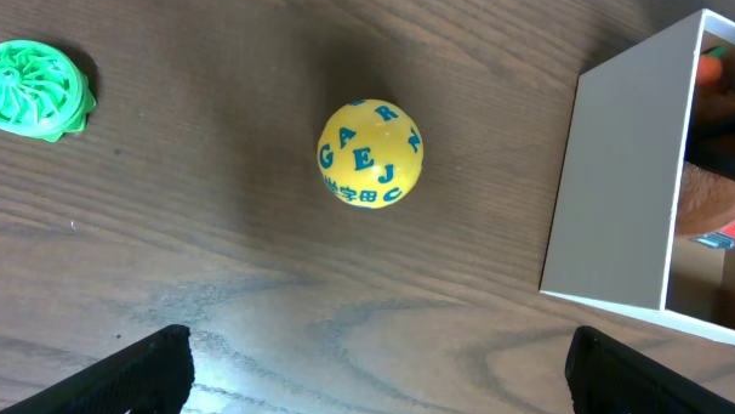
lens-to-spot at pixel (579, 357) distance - 8.9 cm
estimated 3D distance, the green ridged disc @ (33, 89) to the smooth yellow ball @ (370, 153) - 18.5 cm
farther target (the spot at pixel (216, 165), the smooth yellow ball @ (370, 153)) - the spot at pixel (216, 165)
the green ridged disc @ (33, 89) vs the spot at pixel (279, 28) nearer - the green ridged disc @ (33, 89)
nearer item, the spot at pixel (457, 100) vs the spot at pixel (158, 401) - the spot at pixel (158, 401)
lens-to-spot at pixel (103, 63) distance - 24.6 cm
